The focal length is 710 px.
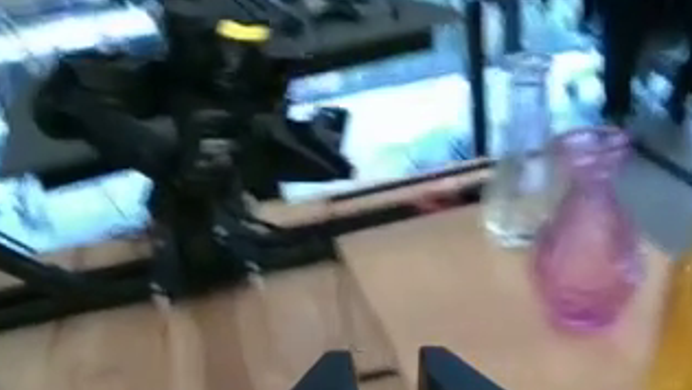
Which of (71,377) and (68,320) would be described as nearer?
(71,377)

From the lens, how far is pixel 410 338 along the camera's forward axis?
43.1 cm

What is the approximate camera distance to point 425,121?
323.8cm

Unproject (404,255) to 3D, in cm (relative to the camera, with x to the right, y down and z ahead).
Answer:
(4.2, 4.5, 52.3)

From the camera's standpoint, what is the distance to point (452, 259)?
50.8 centimetres

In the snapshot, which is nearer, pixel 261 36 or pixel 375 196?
pixel 261 36

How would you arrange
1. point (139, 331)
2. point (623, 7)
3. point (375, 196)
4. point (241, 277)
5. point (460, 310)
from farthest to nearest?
point (623, 7) > point (375, 196) > point (241, 277) > point (139, 331) > point (460, 310)

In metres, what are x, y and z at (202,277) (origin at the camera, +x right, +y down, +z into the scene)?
(-0.161, 0.093, 0.787)

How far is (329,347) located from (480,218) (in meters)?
0.208

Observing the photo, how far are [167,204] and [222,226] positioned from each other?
0.286 feet

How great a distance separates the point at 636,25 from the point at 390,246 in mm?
2518

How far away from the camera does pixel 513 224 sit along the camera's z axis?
507mm

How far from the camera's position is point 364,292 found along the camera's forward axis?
483 mm

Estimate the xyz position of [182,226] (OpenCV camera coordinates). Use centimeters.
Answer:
(-17.8, 3.5, 76.6)

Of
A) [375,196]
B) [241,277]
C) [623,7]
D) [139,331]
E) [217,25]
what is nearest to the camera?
[217,25]

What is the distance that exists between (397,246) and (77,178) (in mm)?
726

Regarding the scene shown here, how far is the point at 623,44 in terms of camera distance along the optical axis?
9.095ft

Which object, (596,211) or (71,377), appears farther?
(71,377)

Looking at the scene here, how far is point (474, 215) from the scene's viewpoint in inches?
22.28

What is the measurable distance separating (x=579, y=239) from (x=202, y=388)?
0.388m

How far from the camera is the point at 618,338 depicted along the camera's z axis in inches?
16.05

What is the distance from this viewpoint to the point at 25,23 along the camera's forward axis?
3.192 metres

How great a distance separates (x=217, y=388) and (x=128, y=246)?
0.325m
